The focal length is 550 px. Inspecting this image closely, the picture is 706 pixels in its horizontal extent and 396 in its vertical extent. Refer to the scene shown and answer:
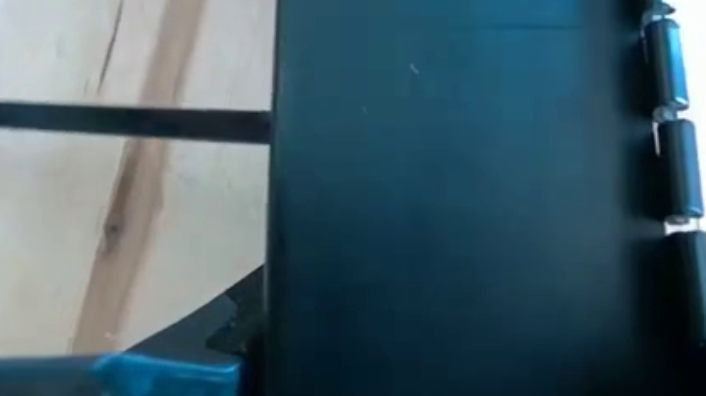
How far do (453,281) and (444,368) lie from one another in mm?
11

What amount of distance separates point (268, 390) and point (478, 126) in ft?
0.135

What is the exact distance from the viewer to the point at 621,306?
0.066 meters

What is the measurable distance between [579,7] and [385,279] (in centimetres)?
4.6

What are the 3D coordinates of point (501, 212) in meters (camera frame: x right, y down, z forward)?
(0.019, 0.002, 0.069)

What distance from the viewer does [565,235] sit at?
68 millimetres

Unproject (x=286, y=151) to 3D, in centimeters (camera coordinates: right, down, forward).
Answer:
(-0.8, -0.6, 7.3)

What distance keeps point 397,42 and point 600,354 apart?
0.160 feet

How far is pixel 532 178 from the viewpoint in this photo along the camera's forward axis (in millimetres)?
69

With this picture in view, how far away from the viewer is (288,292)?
7.0 centimetres

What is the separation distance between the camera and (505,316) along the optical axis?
6.7cm

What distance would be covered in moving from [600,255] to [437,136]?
0.085ft

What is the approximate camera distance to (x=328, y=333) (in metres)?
0.069

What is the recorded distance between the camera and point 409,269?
0.228ft

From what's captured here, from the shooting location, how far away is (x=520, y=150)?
70 millimetres

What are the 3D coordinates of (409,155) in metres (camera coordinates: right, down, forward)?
(0.008, -0.006, 0.072)

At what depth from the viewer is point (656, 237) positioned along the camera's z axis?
66 millimetres

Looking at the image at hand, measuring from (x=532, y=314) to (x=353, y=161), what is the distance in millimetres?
30
